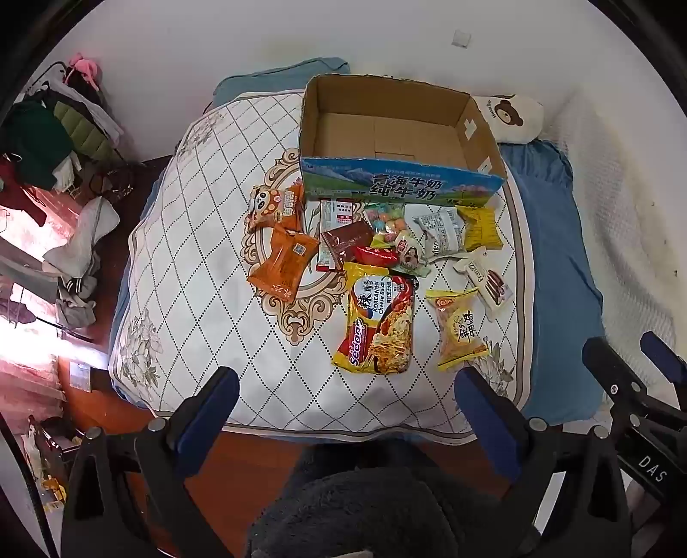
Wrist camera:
What's the range from the camera to the surface at column 353, row 397, in inches? Just the number.
Answer:
15.0
i need the depth for the blue printed milk label
Measure in inches. Just the number. (Use "none" if it's out of view.)
Answer:
15.6
depth from camera for the surface at column 490, row 379
Measure in inches. Just the number.
Answer:
15.5
